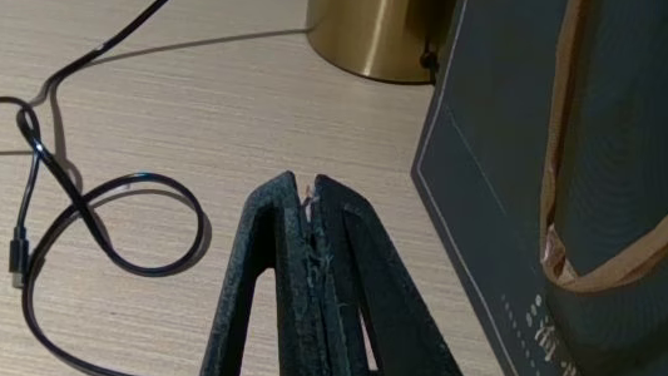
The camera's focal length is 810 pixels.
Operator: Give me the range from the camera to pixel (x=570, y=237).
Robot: Approximately 30.7 cm
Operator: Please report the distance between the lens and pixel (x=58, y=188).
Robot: Approximately 41.0 cm
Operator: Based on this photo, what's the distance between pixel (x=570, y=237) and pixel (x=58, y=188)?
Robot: Approximately 25.2 cm
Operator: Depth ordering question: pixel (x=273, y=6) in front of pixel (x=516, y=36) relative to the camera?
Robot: Nope
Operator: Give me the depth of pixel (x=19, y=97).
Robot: Approximately 46.2 cm
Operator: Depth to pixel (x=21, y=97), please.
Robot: Approximately 46.3 cm
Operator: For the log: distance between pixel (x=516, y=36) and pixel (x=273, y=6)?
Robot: Approximately 27.3 cm
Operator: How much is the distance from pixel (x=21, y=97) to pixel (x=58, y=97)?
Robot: Approximately 2.1 cm
